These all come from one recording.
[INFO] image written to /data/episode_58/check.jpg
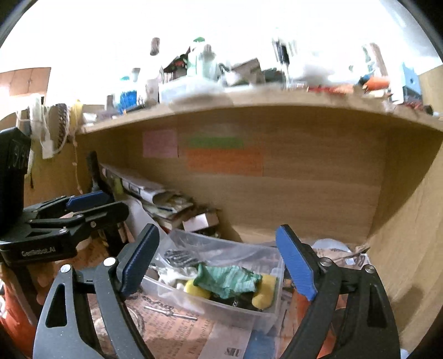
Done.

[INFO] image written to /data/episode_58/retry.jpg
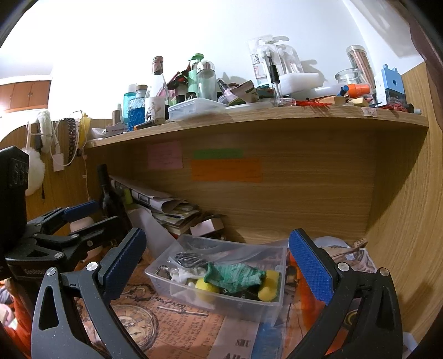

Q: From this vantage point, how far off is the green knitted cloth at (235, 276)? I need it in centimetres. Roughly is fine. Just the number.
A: 26
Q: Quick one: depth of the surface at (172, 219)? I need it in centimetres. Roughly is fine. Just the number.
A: 43
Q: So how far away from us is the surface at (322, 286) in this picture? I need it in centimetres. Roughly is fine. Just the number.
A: 6
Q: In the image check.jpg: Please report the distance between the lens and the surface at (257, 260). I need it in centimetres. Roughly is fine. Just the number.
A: 36
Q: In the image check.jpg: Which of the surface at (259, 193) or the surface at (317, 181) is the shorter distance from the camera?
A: surface at (317, 181)
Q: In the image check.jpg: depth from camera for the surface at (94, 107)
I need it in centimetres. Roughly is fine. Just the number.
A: 38
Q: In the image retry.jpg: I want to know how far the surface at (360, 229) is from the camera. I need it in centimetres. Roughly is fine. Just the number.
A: 34
